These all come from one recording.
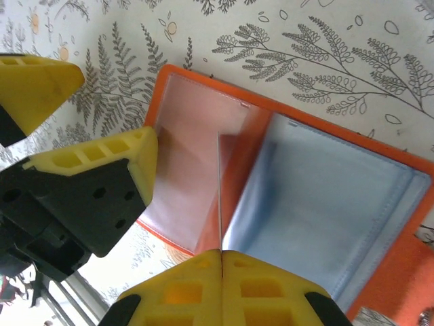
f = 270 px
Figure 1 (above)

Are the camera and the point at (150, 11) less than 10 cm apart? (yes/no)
No
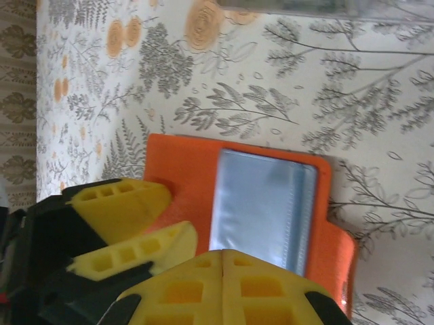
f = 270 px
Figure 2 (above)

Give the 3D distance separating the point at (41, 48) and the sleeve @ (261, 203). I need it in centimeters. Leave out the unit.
55.9
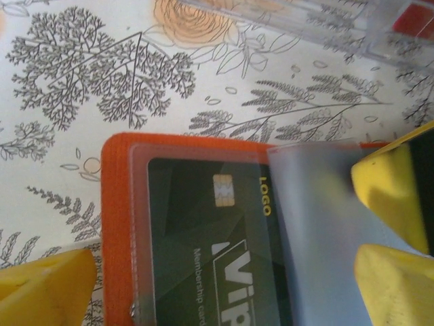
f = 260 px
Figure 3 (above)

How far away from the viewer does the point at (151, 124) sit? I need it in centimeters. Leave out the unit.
12.1
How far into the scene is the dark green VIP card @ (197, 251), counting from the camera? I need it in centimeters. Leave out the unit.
9.8
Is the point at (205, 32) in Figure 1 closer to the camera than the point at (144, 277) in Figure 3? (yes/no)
No
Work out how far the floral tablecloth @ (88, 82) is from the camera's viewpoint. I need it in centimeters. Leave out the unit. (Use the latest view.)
12.2
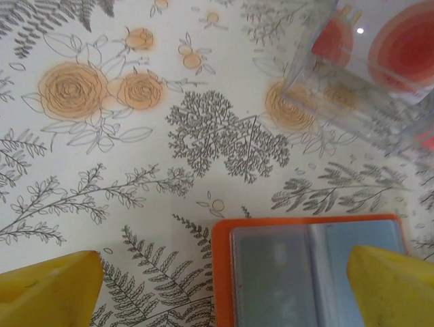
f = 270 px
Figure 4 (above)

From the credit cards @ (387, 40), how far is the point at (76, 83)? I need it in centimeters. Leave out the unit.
19.8
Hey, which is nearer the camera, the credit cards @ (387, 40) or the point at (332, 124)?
credit cards @ (387, 40)
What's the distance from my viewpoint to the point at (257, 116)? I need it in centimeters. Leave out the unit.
18.6
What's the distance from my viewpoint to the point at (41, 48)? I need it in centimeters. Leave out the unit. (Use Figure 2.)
50.1
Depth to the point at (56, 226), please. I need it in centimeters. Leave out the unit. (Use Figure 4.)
14.7
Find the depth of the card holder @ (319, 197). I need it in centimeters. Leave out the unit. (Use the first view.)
12.1
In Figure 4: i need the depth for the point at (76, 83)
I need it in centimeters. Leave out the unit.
16.9
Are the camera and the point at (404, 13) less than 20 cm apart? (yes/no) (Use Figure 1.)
Yes
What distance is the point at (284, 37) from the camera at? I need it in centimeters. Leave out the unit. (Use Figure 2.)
14.9
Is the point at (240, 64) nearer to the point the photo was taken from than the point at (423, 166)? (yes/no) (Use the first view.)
No
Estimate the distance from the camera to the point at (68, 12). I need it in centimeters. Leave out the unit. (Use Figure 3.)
12.6
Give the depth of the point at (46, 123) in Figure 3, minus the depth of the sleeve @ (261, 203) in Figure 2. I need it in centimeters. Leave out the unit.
-3.4
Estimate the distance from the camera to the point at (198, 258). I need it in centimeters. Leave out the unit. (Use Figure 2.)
8.2
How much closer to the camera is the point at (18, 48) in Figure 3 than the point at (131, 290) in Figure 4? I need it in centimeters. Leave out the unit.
2.4
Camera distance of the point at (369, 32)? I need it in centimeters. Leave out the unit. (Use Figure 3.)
13.8
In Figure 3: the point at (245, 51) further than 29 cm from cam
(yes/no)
No
